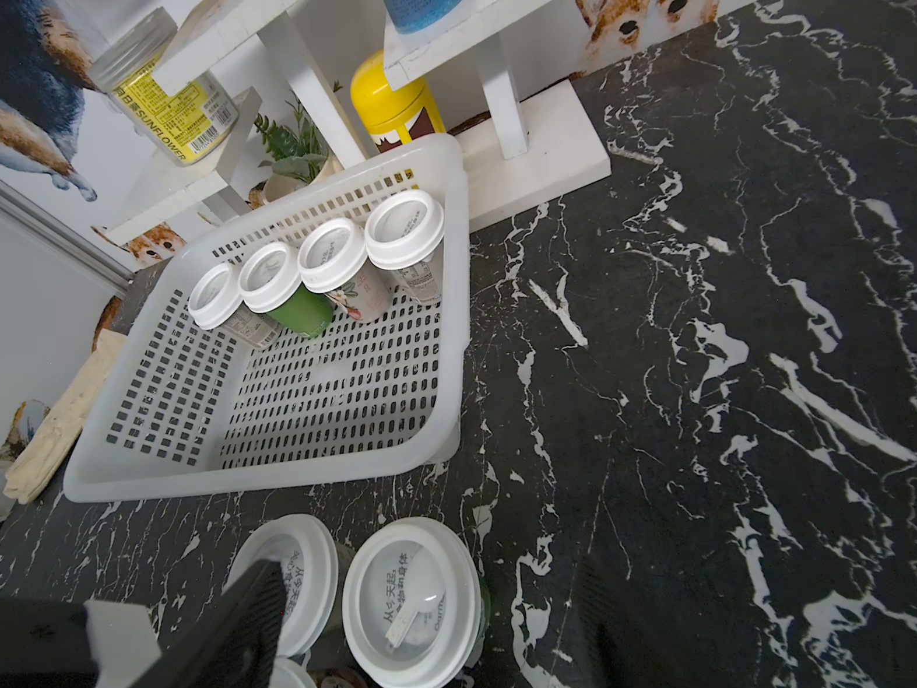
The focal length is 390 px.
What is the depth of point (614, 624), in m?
0.074
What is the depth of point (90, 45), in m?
0.489
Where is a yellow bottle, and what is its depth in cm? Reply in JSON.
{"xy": [399, 115], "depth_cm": 37.2}
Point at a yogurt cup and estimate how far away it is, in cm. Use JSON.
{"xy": [337, 268], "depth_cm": 33.4}
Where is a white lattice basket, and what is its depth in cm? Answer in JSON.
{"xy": [212, 416], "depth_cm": 42.2}
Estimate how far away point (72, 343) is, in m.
0.717
